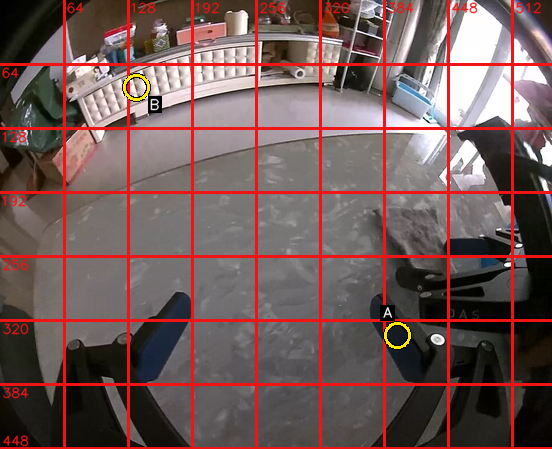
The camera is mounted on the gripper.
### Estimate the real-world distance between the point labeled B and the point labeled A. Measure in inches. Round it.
roughly 52 inches

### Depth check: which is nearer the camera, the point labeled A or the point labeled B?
the point labeled A

